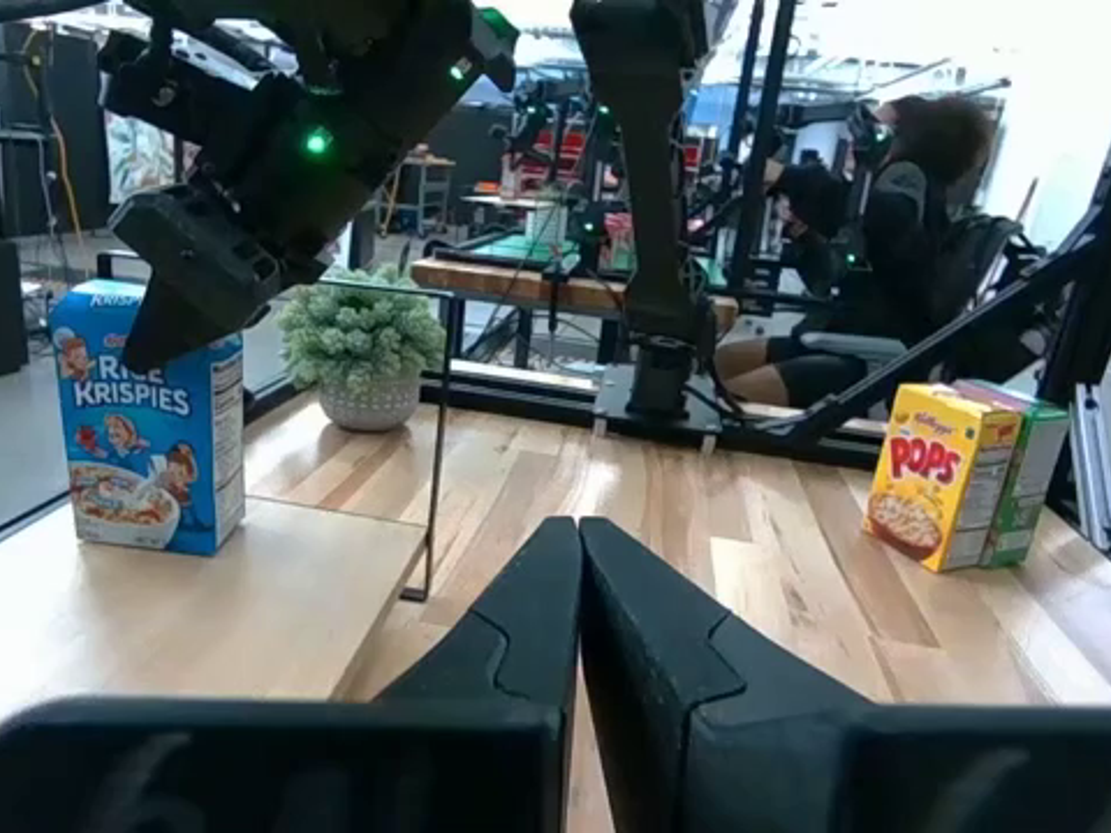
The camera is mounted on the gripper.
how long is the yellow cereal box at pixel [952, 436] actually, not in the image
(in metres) Approximately 0.124 m
